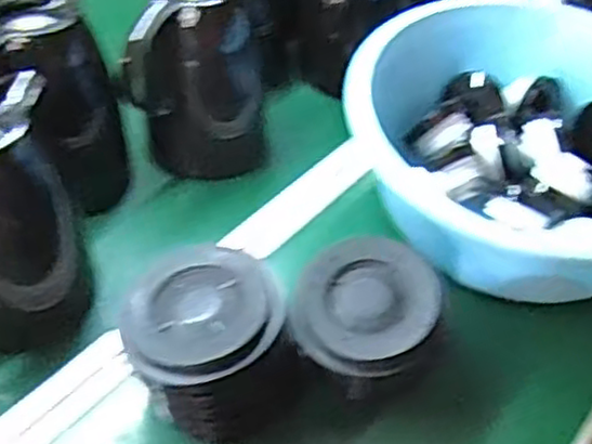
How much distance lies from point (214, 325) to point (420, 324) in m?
0.159

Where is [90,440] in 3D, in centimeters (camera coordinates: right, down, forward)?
(-16.0, 17.1, 62.7)

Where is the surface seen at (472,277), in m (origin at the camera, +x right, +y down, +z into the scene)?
(0.161, 0.051, 0.684)

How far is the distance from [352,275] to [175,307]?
142 millimetres

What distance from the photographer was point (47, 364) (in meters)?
0.716

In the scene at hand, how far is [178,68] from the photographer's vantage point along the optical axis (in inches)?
29.23

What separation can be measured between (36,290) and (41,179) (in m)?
0.102

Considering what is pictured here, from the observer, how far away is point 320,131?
867mm

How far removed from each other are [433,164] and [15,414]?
44.0cm

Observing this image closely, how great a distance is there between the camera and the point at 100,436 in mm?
629

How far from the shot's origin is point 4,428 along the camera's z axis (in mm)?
625

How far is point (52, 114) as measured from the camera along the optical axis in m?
0.708

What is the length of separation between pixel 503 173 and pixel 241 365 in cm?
36.5

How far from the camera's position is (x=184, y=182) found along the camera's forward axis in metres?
0.821

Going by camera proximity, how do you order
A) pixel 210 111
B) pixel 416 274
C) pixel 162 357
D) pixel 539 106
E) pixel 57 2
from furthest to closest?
pixel 539 106 → pixel 210 111 → pixel 57 2 → pixel 416 274 → pixel 162 357

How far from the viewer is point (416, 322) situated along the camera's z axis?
598mm

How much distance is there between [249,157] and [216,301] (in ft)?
0.934

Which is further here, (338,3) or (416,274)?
(338,3)

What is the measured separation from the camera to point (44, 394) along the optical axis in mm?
655

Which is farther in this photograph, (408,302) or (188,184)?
(188,184)

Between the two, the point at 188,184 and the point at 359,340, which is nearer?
the point at 359,340

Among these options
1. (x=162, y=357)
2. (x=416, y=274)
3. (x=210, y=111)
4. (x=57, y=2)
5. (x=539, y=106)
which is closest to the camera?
(x=162, y=357)

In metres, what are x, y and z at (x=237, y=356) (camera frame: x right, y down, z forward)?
(-0.041, 0.097, 0.564)
